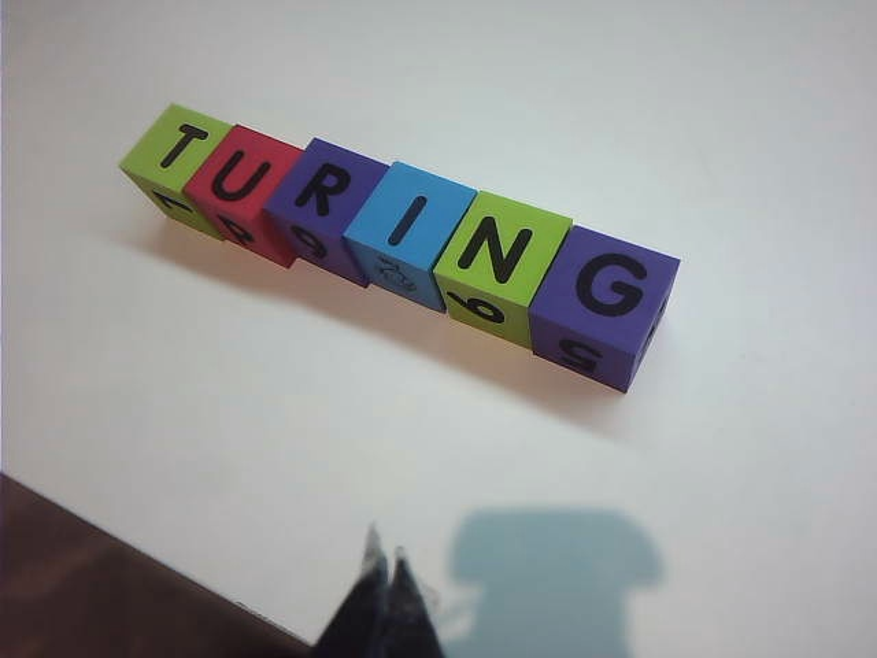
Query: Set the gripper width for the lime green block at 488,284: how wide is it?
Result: It measures about 5 centimeters.
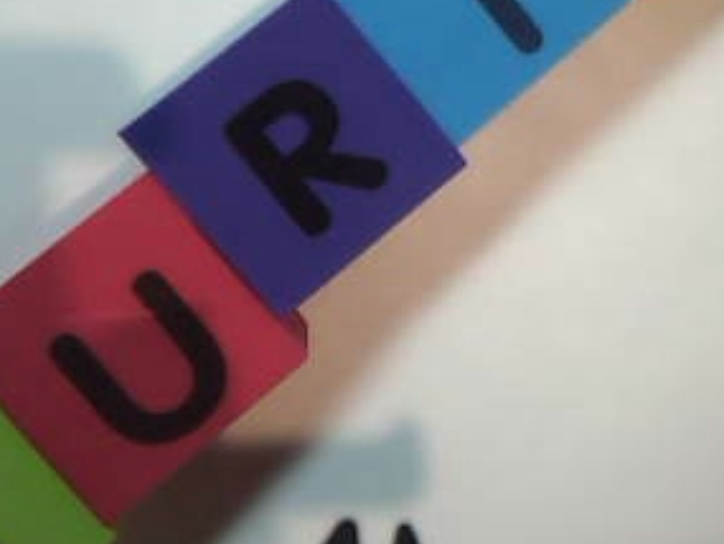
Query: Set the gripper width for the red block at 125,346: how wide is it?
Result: It measures about 5 centimeters.
